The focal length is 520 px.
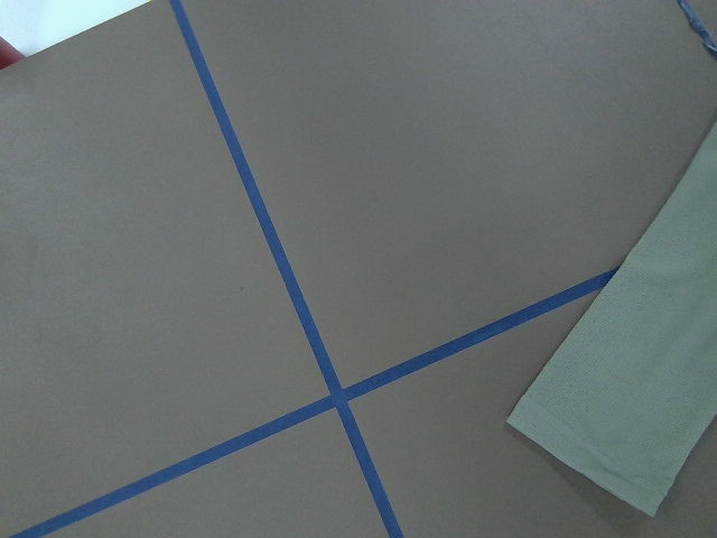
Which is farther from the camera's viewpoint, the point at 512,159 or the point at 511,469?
the point at 512,159

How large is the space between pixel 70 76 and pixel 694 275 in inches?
22.04

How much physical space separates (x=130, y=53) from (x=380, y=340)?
1.131 feet

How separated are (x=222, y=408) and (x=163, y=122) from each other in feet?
0.831

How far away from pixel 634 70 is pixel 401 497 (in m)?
0.396

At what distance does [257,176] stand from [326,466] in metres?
0.244

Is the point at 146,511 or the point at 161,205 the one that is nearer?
the point at 146,511

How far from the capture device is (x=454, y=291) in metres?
0.416

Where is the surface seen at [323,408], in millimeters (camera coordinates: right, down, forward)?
(-28, 107, 408)

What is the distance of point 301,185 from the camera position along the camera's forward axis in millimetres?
441

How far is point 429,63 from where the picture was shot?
1.481ft

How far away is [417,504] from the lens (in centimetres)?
39.2

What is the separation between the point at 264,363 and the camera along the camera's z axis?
41.8 centimetres

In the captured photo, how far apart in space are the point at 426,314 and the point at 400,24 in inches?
10.12

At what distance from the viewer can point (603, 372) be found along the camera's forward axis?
398 millimetres

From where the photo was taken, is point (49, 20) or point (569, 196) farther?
point (49, 20)

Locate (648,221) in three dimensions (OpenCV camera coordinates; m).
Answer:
(0.230, -0.040, 0.415)

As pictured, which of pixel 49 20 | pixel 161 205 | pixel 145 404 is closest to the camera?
pixel 145 404

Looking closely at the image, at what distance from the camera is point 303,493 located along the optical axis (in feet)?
1.310

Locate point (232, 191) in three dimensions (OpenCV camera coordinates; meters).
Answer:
(-0.108, -0.069, 0.445)

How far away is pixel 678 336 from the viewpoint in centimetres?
39.8

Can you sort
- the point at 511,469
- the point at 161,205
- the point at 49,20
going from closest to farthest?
the point at 511,469 → the point at 161,205 → the point at 49,20

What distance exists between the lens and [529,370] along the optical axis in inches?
15.83
